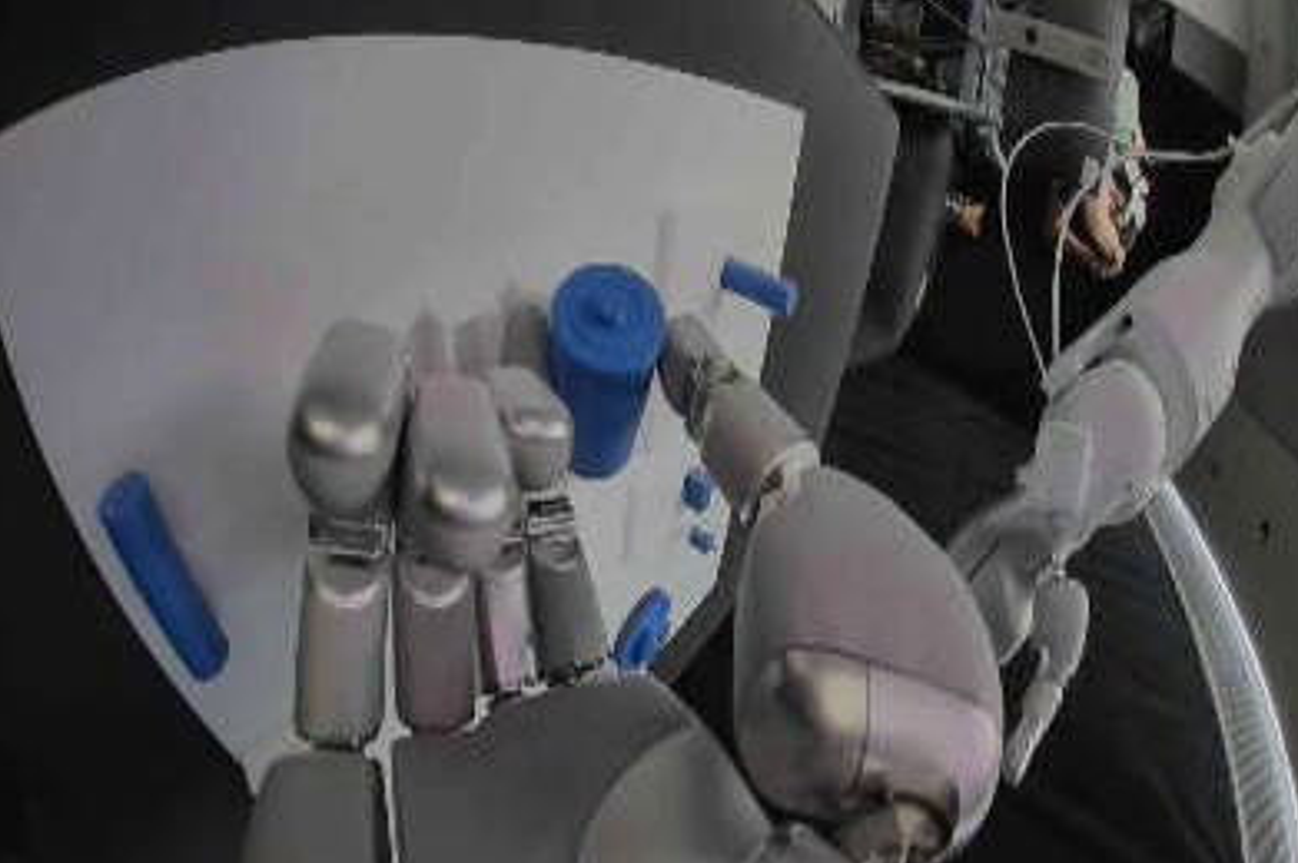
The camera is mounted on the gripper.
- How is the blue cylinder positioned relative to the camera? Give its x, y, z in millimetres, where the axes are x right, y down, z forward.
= (-2, -24, 140)
